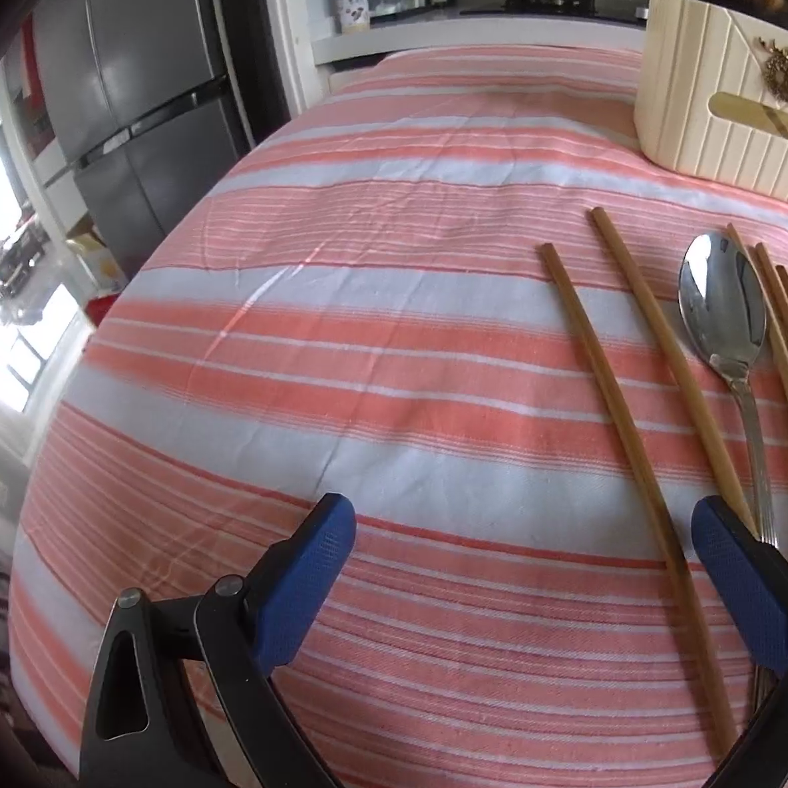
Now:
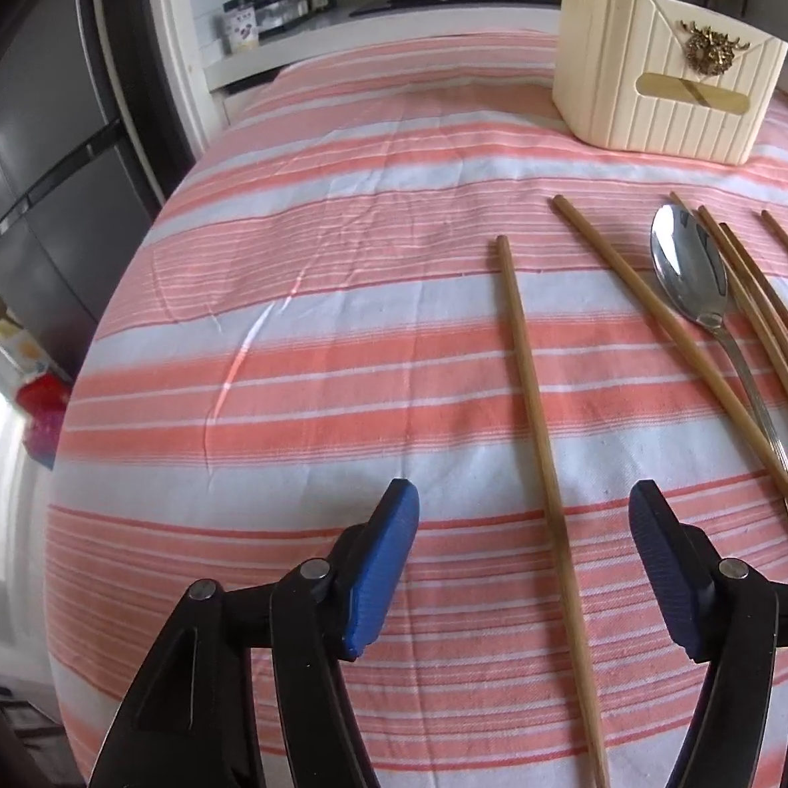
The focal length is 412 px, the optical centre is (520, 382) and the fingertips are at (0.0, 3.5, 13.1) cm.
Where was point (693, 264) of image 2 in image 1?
[724, 300]
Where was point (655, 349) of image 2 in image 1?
[652, 389]
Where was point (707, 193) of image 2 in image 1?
[772, 232]
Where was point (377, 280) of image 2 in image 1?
[383, 263]
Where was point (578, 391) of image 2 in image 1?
[539, 417]
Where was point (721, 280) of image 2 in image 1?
[757, 326]
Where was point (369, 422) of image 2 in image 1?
[323, 397]
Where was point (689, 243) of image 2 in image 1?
[724, 276]
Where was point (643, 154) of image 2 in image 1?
[713, 183]
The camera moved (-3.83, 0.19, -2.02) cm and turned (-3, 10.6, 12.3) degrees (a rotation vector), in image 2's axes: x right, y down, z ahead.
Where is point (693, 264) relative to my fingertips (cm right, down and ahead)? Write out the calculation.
Same point in image 1: (724, 300)
Lens distortion: significant, but it mostly cancels in the depth
With the camera's turn undone = (724, 300) rotated by (3, -10.6, -12.3) degrees = (616, 252)
Parallax in x = 616 - 693 = -77 px
Pixels from centre = 616 - 520 = 96 px
Depth = (focal length · move right - pixels from centre · move ahead) / parallax = (412 · (-3.83) - 96 · (-2.02)) / (-77) = (-1577.96 - (-193.92)) / (-77) = -1384.04 / (-77) = 18.0 cm
Right of the camera ≈ 8.3 cm
Down from the camera ≈ -5.7 cm
Offset = (right, down, depth) - fingertips = (8.3, -5.7, 18.0) - (0.0, 3.5, 13.1) = (8.3, -9.2, 4.9) cm
Is that point where the fingertips would close? no
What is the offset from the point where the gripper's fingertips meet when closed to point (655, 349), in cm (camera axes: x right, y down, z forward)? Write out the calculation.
Same point in image 1: (652, 389)
Lens distortion: small
With the camera's turn undone = (652, 389) rotated by (3, -10.6, -12.3) degrees = (569, 348)
Parallax in x = 569 - 655 = -86 px
Pixels from centre = 569 - 520 = 49 px
Depth = (focal length · move right - pixels from centre · move ahead) / parallax = (412 · (-3.83) - 49 · (-2.02)) / (-86) = (-1577.96 - (-98.98)) / (-86) = -1478.98 / (-86) = 17.2 cm
Right of the camera ≈ 5.9 cm
Down from the camera ≈ -1.4 cm
Offset = (right, down, depth) - fingertips = (5.9, -1.4, 17.2) - (0.0, 3.5, 13.1) = (5.9, -4.9, 4.1) cm
Is that point where the fingertips would close? no
